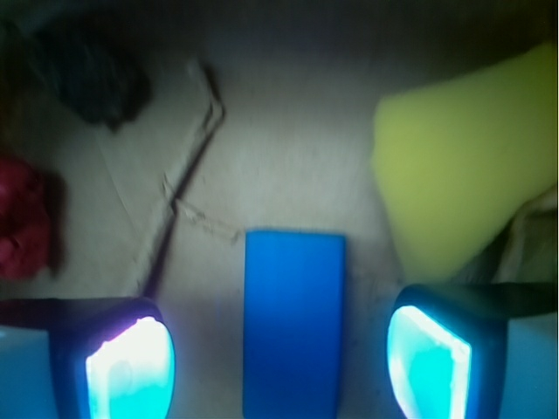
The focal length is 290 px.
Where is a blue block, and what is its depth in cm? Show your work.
Location: (293, 270)
Edges: (244, 324), (341, 326)
Size in the image = sqrt((341 - 244)**2 + (326 - 324)**2) = 97 px
Actual size ~ 2.7 cm
Distance = focal length * actual size / size in the image = 290 * 2.7 / 97 = 8.1 cm
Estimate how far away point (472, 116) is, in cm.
8.0
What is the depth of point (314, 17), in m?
0.090
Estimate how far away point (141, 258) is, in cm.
10.3
